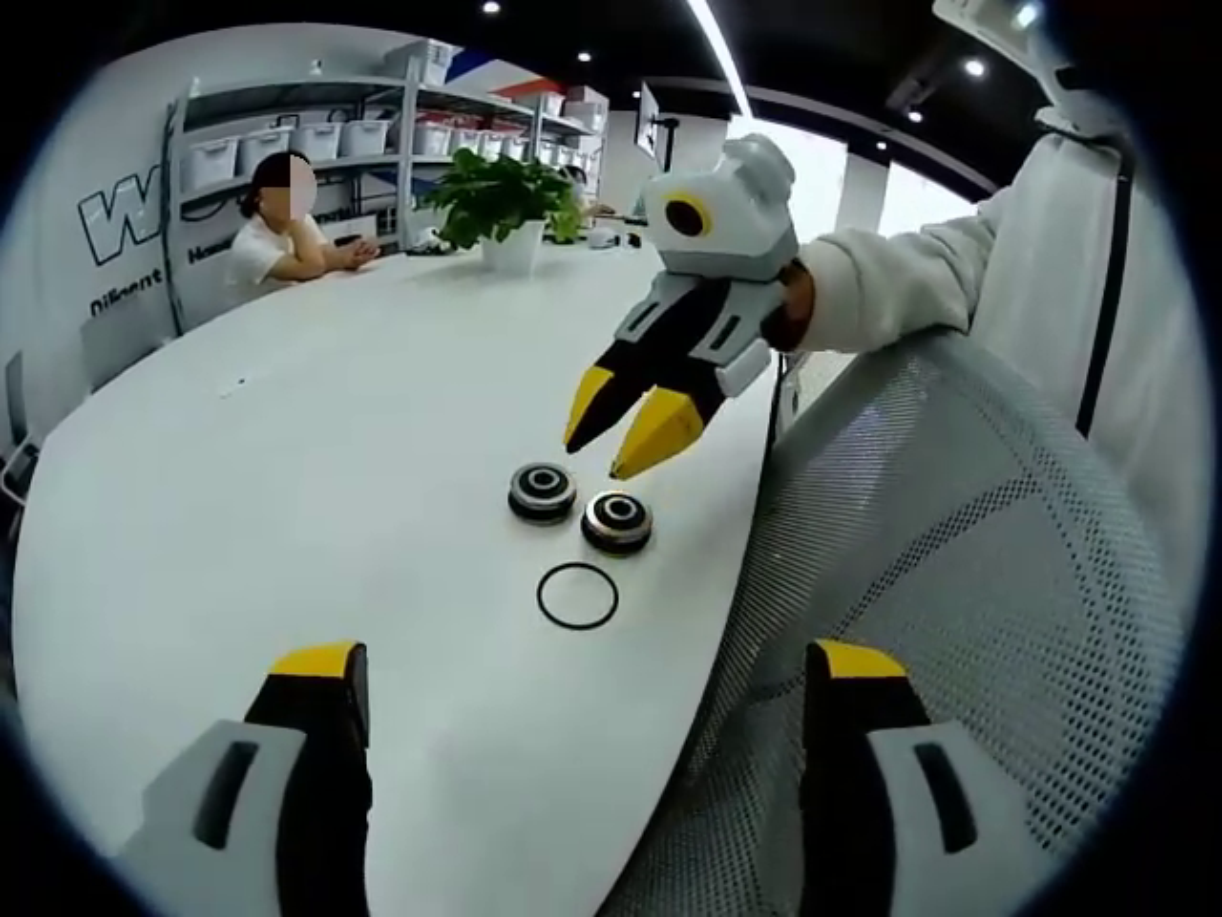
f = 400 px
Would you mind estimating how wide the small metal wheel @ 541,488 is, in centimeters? Maybe 4.0 centimeters.
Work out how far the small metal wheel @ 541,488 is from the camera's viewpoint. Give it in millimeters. About 251 millimeters.
